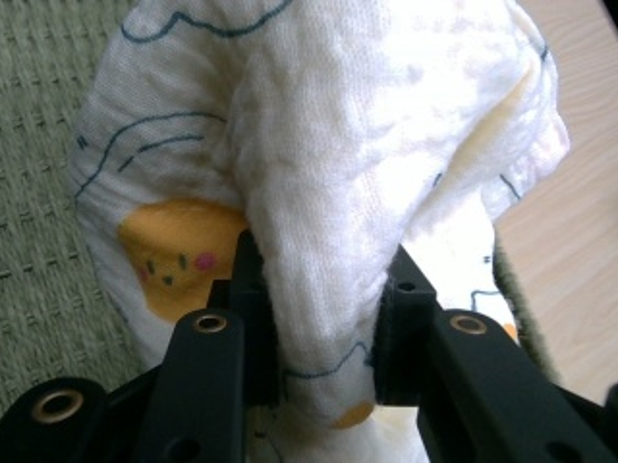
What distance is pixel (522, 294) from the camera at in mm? 375 millimetres
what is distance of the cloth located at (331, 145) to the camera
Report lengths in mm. 73 millimetres
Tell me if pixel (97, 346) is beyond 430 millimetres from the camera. No
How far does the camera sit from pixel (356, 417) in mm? 83 millimetres
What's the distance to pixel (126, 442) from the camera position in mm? 62 millimetres
